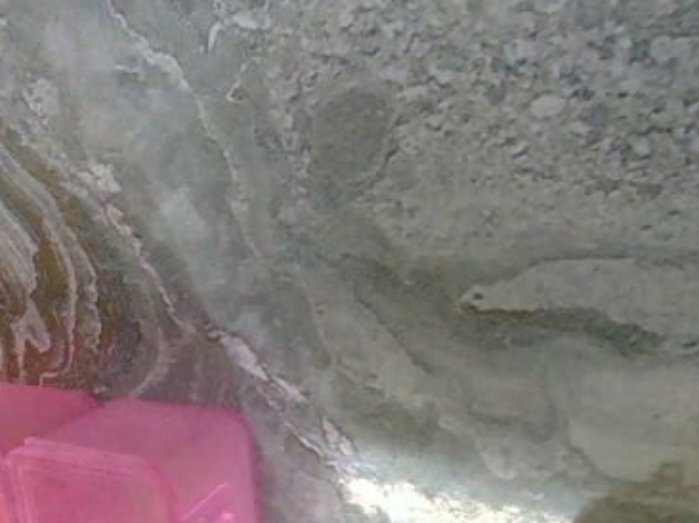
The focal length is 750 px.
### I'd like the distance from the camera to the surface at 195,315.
4.3 inches

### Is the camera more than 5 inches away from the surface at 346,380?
no

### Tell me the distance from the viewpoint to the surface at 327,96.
3.6 inches

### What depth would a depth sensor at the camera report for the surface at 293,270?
3.9 inches

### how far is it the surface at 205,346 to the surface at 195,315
0.2 inches

